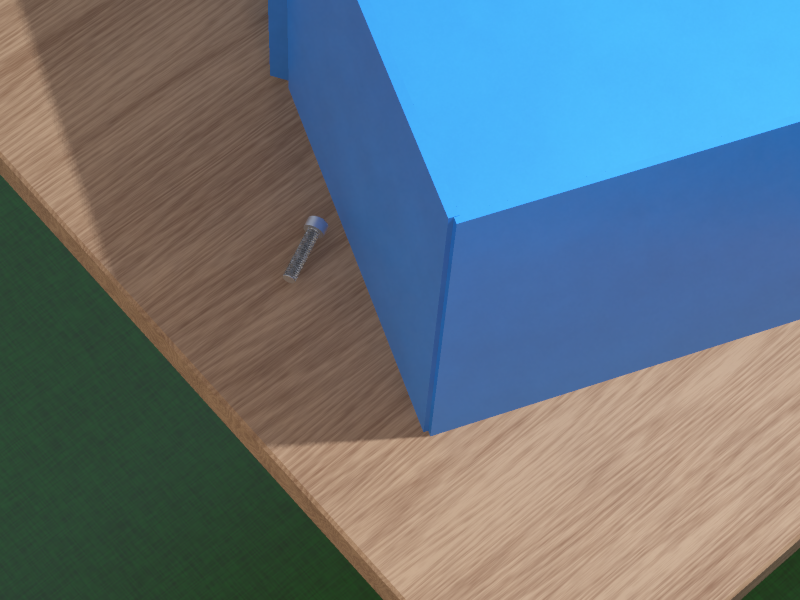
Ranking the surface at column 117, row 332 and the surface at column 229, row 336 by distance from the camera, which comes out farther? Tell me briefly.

The surface at column 117, row 332, it's more distant.

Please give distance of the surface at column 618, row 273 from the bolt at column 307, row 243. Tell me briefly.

They're about 8in apart.

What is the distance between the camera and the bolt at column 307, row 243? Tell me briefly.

47in, roughly.

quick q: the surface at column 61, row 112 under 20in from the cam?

nope

